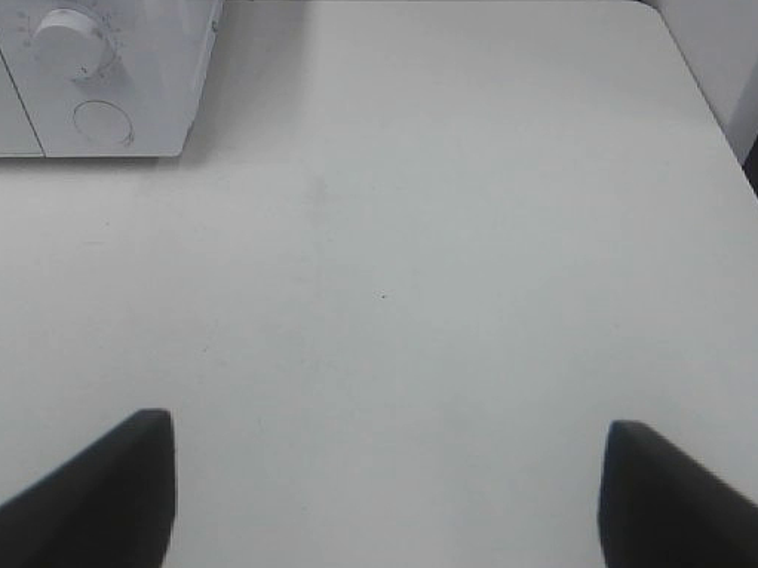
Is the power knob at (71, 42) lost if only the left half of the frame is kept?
No.

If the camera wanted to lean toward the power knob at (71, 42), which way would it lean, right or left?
Left.

